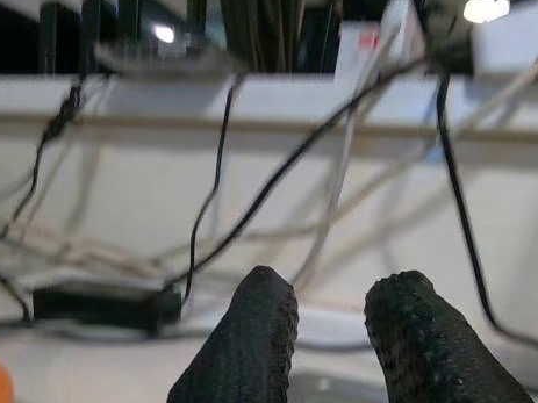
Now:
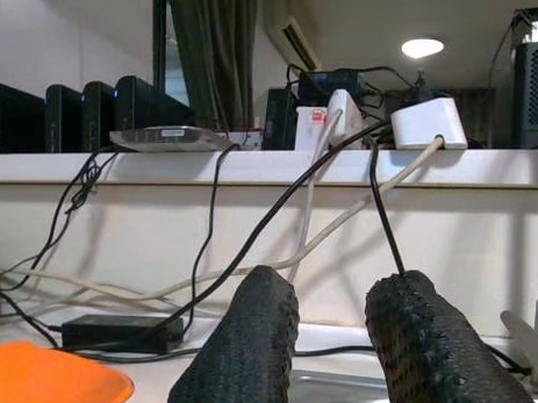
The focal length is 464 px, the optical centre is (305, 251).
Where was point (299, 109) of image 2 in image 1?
[341, 30]
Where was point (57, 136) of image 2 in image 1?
[51, 65]
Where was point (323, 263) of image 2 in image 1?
[361, 231]
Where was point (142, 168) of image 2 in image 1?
[139, 100]
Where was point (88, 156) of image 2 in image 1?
[75, 78]
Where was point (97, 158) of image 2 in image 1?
[84, 81]
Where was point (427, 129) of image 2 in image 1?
[524, 46]
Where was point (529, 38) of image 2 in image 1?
out of view
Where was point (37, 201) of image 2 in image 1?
[23, 138]
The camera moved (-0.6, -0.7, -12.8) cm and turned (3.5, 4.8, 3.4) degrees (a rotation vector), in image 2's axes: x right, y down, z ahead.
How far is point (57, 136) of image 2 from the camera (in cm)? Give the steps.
In image 1: (51, 65)
Lens distortion: small
With the camera's turn undone = (51, 65) rotated by (-3.5, -4.8, -3.4) degrees = (-6, 105)
Disparity in x = -6 - 57 = -63 px
Pixels from centre = -6 - 305 = -311 px
Depth = (focal length * move right - pixels from centre * move ahead) / disparity = (464 * (-0.6) - (-311) * (-12.8)) / (-63) = (-278.4 - 3980.8) / (-63) = -4259.2 / (-63) = 67.6 cm
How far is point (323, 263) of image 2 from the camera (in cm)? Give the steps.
In image 1: (361, 231)
Lens distortion: small
With the camera's turn undone = (361, 231) rotated by (-3.5, -4.8, -3.4) degrees = (321, 257)
Disparity in y = 257 - 263 = -6 px, too small to triangulate
Depth by eye ~ 55.4 cm
